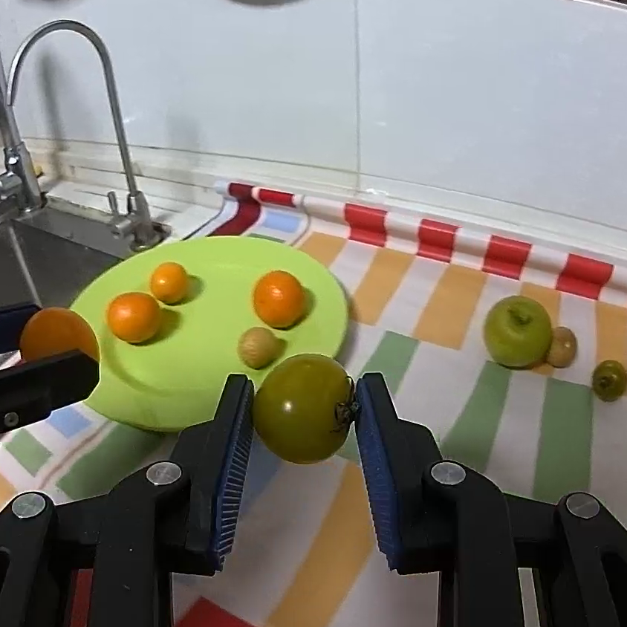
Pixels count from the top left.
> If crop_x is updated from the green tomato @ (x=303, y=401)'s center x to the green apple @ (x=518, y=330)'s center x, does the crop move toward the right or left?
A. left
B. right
B
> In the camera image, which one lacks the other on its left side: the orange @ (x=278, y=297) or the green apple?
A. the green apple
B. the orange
B
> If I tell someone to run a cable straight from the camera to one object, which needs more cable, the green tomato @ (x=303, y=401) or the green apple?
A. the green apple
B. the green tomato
A
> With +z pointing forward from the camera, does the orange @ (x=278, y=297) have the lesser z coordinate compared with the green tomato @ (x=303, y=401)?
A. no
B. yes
A
